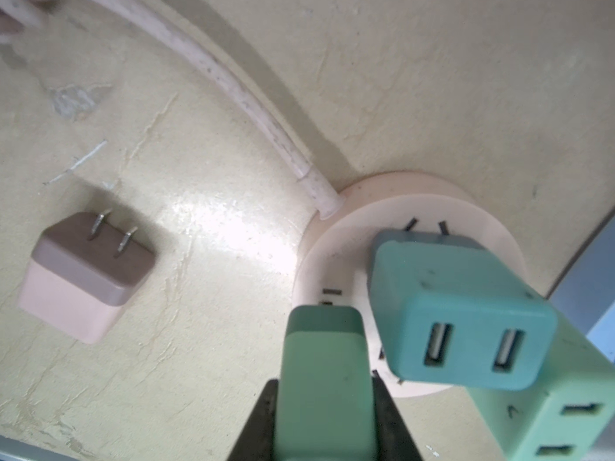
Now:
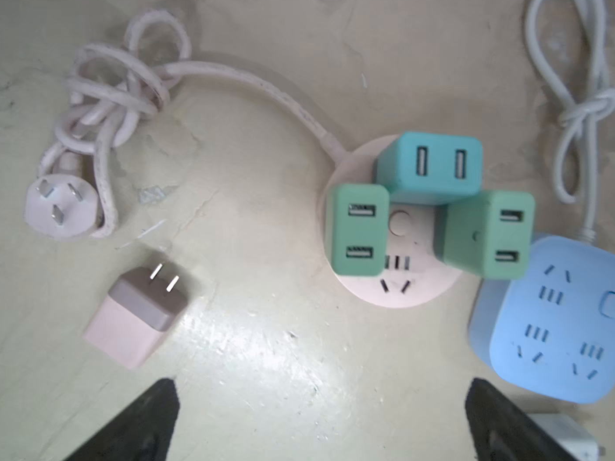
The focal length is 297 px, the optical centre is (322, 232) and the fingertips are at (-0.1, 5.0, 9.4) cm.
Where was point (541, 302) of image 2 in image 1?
out of view
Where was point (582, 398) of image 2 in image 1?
out of view
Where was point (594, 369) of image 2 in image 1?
out of view
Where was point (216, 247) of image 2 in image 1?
[185, 187]
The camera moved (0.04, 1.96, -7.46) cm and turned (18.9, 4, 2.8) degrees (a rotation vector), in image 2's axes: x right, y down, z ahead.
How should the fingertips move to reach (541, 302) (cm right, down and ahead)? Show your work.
Match in image 1: out of view, so can't triangulate
Depth ≈ 19.5 cm
Right of the camera ≈ 14.4 cm
Down from the camera ≈ 4.3 cm
From the fingertips = (right, down, depth) − fingertips = (14.4, 4.3, 19.5) − (-0.1, 5.0, 9.4) = (14.5, -0.7, 10.1) cm
Between the fingers? no
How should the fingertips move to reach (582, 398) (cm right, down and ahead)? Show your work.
Match in image 1: out of view, so can't triangulate
Depth ≈ 20.4 cm
Right of the camera ≈ 17.9 cm
Down from the camera ≈ 10.7 cm
From the fingertips = (right, down, depth) − fingertips = (17.9, 10.7, 20.4) − (-0.1, 5.0, 9.4) = (18.0, 5.7, 11.0) cm
Between the fingers? no
